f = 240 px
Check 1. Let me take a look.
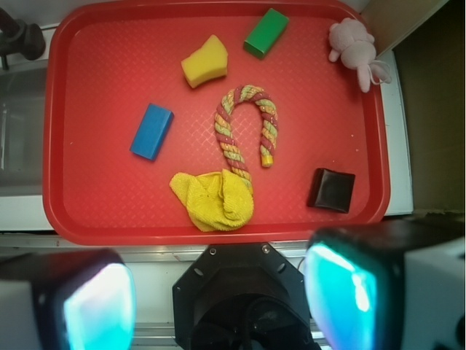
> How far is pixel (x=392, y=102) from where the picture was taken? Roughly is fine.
302 millimeters.
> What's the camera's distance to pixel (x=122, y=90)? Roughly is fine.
287 millimeters.
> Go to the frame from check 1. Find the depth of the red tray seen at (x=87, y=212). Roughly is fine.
275 millimeters.
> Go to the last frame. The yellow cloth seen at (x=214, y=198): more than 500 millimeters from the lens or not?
No.
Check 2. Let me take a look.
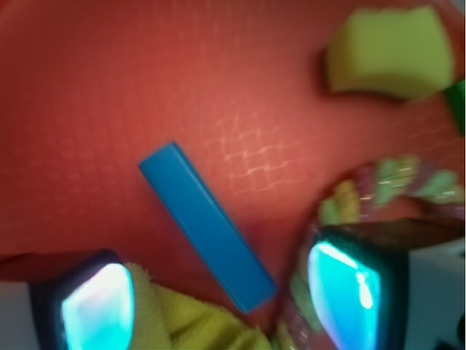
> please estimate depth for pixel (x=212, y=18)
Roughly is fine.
110 millimeters.
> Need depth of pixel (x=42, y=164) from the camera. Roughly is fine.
102 millimeters.
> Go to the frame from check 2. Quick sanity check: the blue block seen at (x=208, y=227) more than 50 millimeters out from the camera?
Yes.
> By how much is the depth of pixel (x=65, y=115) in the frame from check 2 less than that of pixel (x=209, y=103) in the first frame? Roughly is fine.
183 millimeters.
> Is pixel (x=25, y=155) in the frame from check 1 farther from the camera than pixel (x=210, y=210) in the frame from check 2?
Yes.
